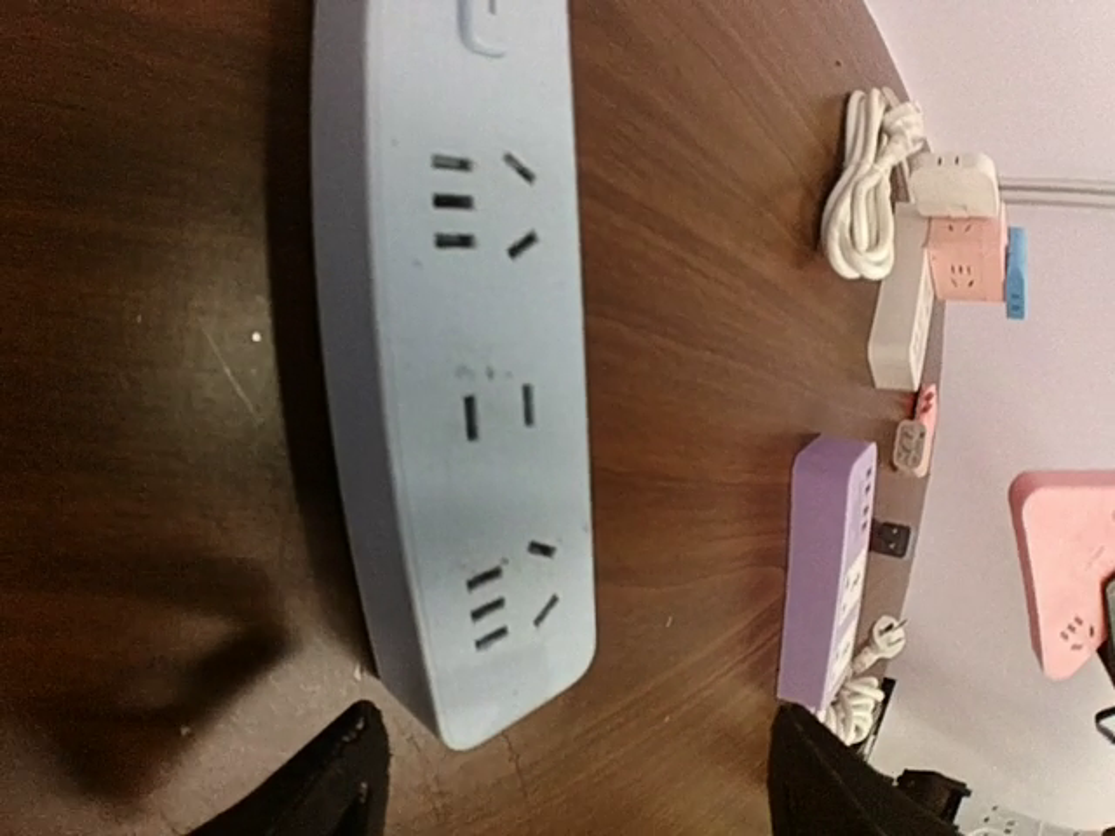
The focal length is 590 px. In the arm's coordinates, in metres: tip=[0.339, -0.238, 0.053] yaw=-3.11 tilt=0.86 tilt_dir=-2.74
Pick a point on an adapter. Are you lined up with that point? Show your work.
Adapter: at (446, 242)
Where the gripper would land if lowered straight down: (500, 694)
Error right in the image ≈ -0.010 m
Error up in the image ≈ 0.082 m
Image right, in the arm's axes = (cos(yaw), sin(yaw)) = (cos(-3.11), sin(-3.11)) = (-1.000, -0.032)
Image up, in the arm's axes = (-sin(yaw), cos(yaw)) = (0.032, -1.000)
Move = error right × image right + error up × image up = -0.010 × (-1.000, -0.032) + 0.082 × (0.032, -1.000) = (0.013, -0.082) m
Goal = tip + move = (0.339, -0.238) + (0.013, -0.082) = (0.352, -0.320) m
Distance to move = √(0.013² + (-0.082)²) = 0.083 m
Lined up (within 0.02 m)? 0.083 ≥ 0.02, so no
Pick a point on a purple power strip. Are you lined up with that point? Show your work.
Purple power strip: at (833, 469)
Where the gripper would land if lowered straight down: (500, 694)
Error right in the image ≈ 0.207 m
Error up in the image ≈ 0.012 m
Image right, in the arm's axes = (cos(yaw), sin(yaw)) = (cos(-3.11), sin(-3.11)) = (-1.000, -0.032)
Image up, in the arm's axes = (-sin(yaw), cos(yaw)) = (0.032, -1.000)
Move = error right × image right + error up × image up = 0.207 × (-1.000, -0.032) + 0.012 × (0.032, -1.000) = (-0.207, -0.019) m
Goal = tip + move = (0.339, -0.238) + (-0.207, -0.019) = (0.132, -0.257) m
Distance to move = √((-0.207)² + (-0.019)²) = 0.208 m
Lined up (within 0.02 m)? 0.208 ≥ 0.02, so no
